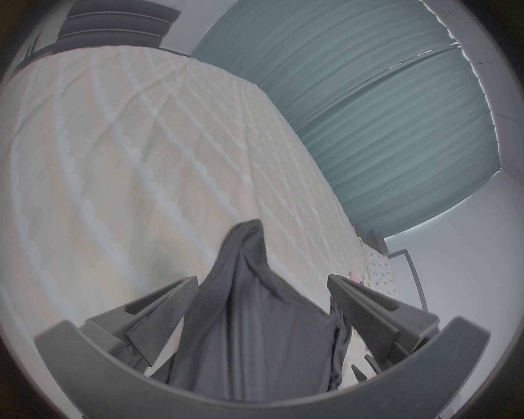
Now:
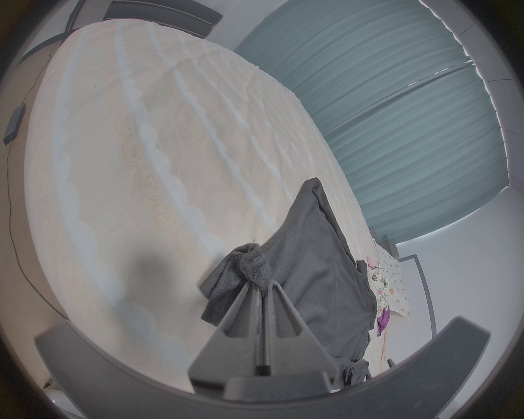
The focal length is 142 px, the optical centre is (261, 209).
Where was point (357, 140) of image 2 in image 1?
[335, 132]
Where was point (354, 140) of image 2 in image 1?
[332, 131]
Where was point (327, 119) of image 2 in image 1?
[300, 110]
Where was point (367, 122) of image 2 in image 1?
[346, 111]
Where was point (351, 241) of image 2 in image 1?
[323, 275]
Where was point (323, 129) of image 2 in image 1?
[297, 122]
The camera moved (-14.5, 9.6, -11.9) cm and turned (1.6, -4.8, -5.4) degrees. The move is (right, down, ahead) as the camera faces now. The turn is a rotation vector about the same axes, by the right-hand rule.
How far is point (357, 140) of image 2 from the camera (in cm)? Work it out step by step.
Match in image 1: (335, 132)
Lens distortion: too large to triangulate
Depth by eye ≈ 119.4 cm
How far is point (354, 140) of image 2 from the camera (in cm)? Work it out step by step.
Match in image 1: (332, 131)
Lens distortion: too large to triangulate
Depth by eye ≈ 120.6 cm
